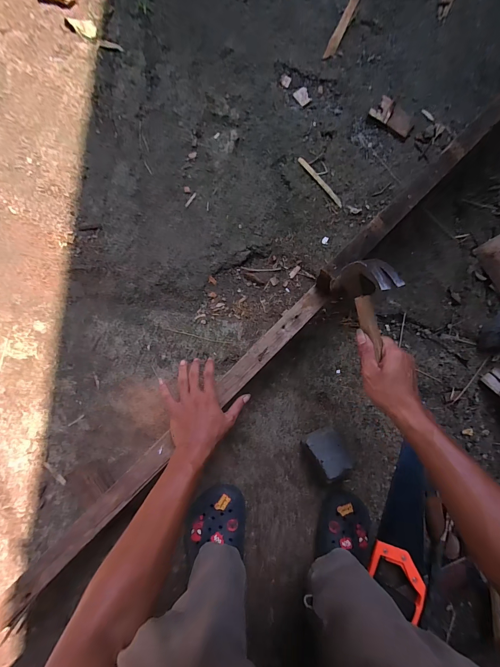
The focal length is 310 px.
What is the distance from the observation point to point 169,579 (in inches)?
21.37

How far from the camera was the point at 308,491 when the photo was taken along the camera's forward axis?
23.25 inches

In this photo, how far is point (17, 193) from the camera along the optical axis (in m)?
0.75

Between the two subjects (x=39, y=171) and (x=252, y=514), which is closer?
(x=252, y=514)

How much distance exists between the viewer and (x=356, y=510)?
21.29 inches

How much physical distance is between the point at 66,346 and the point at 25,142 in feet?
1.48

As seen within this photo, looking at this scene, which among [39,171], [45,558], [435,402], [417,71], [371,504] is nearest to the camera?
[45,558]

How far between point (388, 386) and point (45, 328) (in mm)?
658

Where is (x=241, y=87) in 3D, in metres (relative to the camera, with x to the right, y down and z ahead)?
(-0.008, -0.552, 0.823)

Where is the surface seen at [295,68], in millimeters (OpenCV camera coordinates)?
(120, -618, 847)

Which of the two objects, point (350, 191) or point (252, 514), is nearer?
point (252, 514)

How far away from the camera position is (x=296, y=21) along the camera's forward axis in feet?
2.86

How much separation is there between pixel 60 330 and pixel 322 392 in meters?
0.55

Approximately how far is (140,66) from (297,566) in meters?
1.13

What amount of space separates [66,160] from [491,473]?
1.15 m

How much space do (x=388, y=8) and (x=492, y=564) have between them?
1210mm

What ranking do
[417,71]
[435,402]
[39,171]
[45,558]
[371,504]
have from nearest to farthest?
[45,558] < [371,504] < [435,402] < [39,171] < [417,71]

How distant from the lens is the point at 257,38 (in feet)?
2.81

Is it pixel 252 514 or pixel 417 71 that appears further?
pixel 417 71

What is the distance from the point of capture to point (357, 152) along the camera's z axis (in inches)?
31.15

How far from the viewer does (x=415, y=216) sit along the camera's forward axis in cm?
73.1

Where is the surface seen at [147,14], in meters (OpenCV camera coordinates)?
(-0.219, -0.701, 0.854)

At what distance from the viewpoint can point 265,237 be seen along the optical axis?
0.74m
